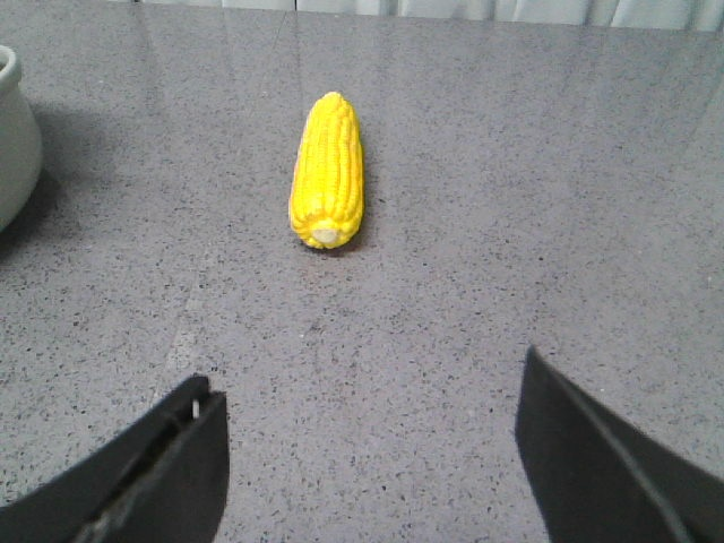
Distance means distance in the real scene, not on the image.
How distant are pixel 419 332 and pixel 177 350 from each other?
0.147 meters

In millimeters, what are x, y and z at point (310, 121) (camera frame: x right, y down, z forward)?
(-38, -109, 444)

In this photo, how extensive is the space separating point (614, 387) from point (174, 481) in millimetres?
297

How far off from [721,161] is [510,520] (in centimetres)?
39.2

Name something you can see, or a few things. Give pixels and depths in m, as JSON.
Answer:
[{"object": "corn", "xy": [329, 170], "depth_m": 0.390}]

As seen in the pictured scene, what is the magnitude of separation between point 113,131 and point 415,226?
0.928ft

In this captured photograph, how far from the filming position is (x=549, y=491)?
10.0 centimetres

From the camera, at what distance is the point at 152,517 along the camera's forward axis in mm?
81

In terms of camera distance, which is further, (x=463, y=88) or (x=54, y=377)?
(x=463, y=88)

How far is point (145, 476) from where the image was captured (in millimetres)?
80

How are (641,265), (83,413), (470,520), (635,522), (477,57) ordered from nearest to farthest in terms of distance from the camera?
(635,522), (470,520), (83,413), (641,265), (477,57)

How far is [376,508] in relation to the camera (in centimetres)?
27.1

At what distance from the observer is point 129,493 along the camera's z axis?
0.245 ft

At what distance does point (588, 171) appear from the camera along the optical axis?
0.475 metres

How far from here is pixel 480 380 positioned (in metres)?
0.325

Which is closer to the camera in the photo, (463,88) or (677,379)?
(677,379)

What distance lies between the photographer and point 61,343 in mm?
334

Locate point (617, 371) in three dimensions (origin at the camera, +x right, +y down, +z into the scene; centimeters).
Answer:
(15.3, 6.7, 33.3)
